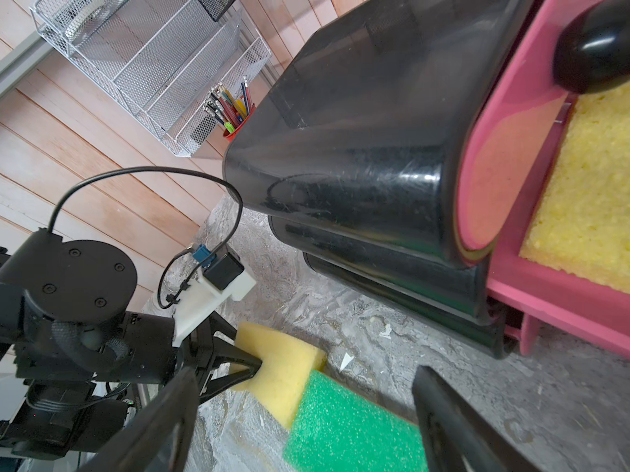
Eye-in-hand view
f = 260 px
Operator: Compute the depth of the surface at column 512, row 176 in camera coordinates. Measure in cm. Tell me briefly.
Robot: That's 10.9 cm.
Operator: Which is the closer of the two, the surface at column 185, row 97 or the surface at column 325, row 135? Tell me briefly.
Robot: Going with the surface at column 325, row 135.
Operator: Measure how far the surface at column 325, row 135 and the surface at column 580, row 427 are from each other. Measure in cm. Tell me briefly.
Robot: ~21.7 cm
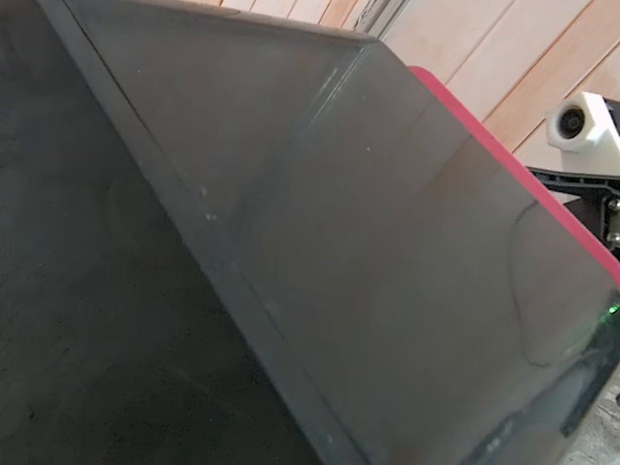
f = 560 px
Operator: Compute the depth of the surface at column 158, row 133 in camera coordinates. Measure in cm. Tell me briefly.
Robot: That's 12.7 cm.
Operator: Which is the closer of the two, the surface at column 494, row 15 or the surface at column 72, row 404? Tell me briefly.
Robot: Going with the surface at column 72, row 404.
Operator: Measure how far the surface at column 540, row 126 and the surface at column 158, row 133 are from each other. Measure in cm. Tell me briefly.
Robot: ~69.1 cm
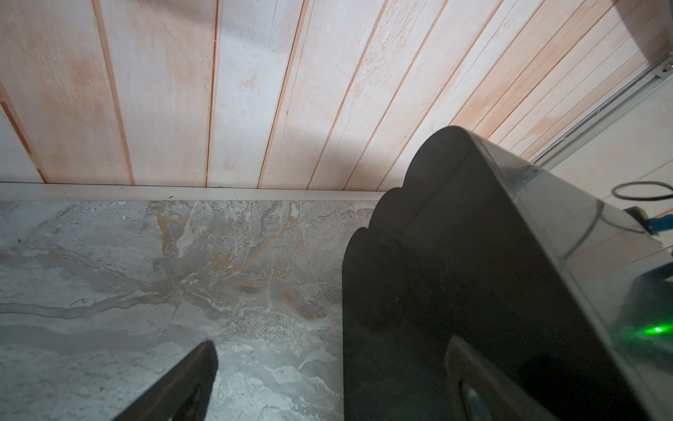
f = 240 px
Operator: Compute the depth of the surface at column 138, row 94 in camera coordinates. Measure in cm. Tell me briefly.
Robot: That's 19.9 cm.
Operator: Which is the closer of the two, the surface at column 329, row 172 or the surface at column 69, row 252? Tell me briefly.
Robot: Going with the surface at column 69, row 252.
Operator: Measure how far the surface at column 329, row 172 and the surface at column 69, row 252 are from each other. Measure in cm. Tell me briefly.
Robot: ~28.1 cm
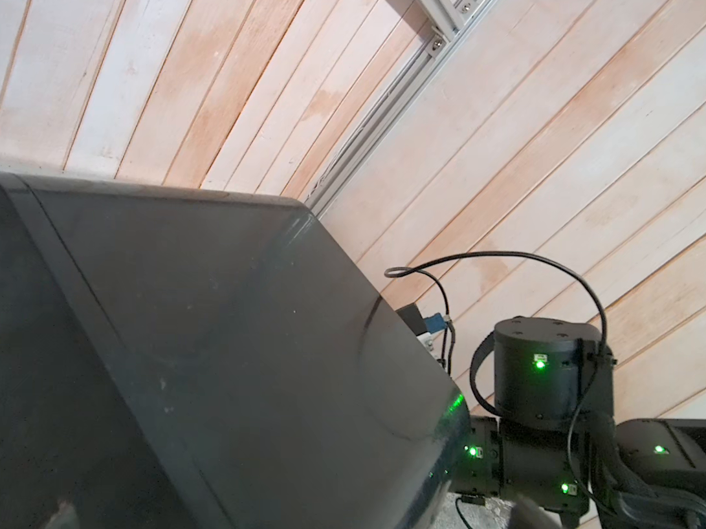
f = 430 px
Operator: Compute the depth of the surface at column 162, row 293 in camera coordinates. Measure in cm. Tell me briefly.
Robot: That's 13.5 cm.
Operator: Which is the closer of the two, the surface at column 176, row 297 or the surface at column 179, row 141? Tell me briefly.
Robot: Going with the surface at column 176, row 297.
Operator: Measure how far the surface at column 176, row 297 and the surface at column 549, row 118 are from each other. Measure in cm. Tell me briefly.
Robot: ~68.7 cm
